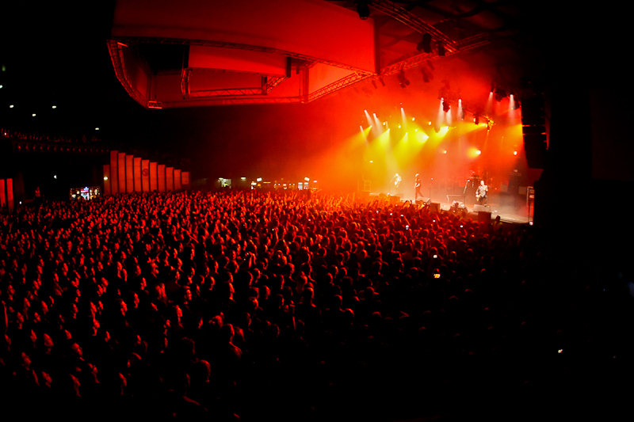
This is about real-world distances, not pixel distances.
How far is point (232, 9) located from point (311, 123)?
14721 millimetres

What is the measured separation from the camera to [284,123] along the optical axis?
2152 cm

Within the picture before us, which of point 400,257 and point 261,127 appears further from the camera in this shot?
point 261,127

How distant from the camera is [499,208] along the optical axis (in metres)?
15.4

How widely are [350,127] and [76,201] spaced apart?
13.6 meters

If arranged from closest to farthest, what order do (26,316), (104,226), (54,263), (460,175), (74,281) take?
(26,316), (74,281), (54,263), (104,226), (460,175)

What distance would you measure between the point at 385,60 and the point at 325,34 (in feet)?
14.5

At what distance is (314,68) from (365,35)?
13.8ft

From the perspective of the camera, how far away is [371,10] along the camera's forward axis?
319 inches

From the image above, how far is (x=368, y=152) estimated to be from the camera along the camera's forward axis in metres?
21.7

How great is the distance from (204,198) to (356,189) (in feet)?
31.8

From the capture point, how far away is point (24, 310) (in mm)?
3412

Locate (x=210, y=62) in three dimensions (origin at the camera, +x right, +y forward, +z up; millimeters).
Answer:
(-2776, 9516, 3881)

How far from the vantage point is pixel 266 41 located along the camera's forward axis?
705 cm

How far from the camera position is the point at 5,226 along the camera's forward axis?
24.0 feet

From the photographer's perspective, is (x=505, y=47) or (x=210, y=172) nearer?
(x=505, y=47)

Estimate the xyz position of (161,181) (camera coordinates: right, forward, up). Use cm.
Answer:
(-886, 2080, 167)

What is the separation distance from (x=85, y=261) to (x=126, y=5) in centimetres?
436

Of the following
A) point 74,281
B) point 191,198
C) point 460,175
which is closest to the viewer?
point 74,281

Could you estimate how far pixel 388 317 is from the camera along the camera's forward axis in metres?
3.37

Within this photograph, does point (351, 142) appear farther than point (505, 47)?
Yes

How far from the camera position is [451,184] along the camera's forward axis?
20406 millimetres

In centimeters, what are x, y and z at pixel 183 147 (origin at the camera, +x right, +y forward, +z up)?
(-809, 2212, 384)
